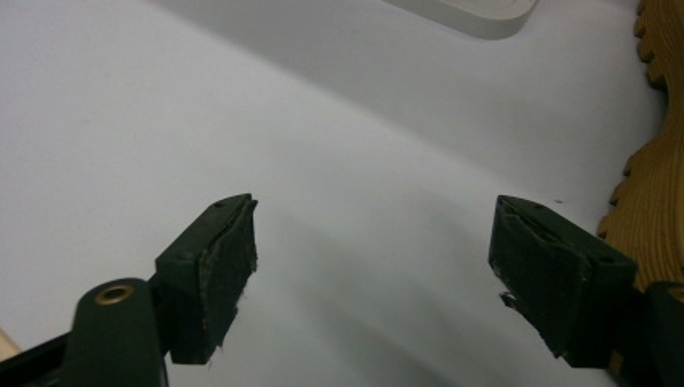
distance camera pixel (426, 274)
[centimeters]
The depth is 13.1 cm.
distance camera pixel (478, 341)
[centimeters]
The depth is 12.1 cm.
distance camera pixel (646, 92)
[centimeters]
The depth is 17.0 cm.
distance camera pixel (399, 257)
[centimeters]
The depth is 13.5 cm.
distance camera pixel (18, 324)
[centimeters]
The depth is 12.5 cm.
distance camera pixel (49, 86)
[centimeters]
The depth is 17.6 cm.
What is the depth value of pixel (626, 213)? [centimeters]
Approximately 12.3 cm.
